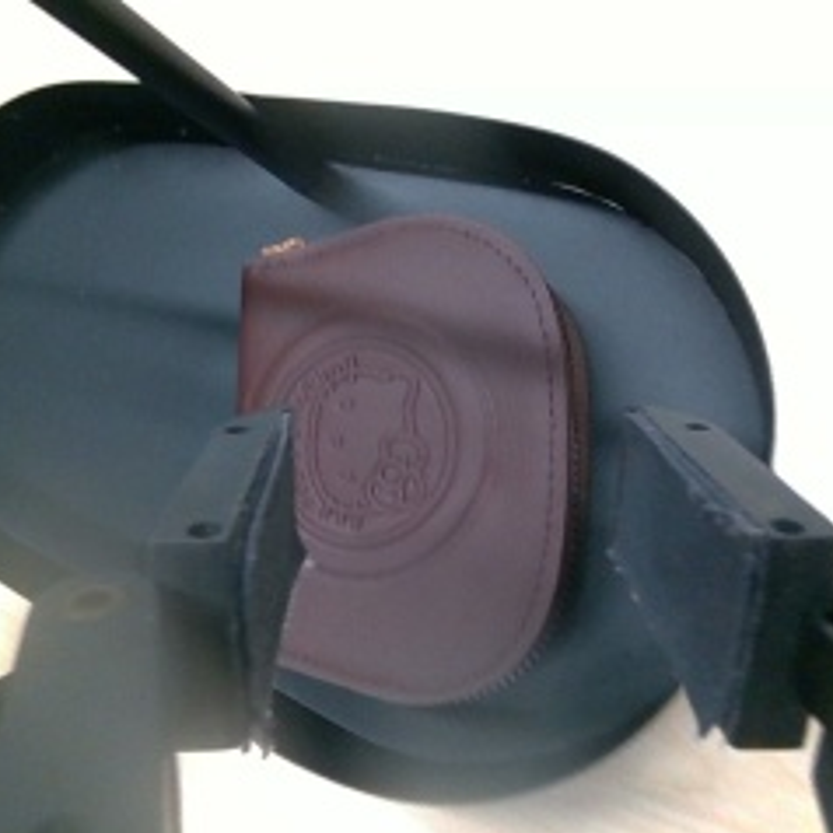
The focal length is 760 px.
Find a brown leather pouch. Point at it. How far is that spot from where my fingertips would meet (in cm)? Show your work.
Where the fingertips would meet: at (451, 464), depth: about 11.2 cm
Brown leather pouch: at (411, 337), depth: about 16.8 cm
Ahead = object depth - fingertip depth = 16.8 - 11.2 = 5.6 cm
Right of the fingertips: about -0.4 cm
Down from the fingertips: about -2.5 cm
Total distance = sqrt(ahead^2 + right^2 + down^2) = sqrt(5.6^2 + (-0.4)^2 + (-2.5)^2) = 6.1 cm
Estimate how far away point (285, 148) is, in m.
0.21
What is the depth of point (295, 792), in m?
0.19
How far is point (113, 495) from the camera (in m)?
0.24
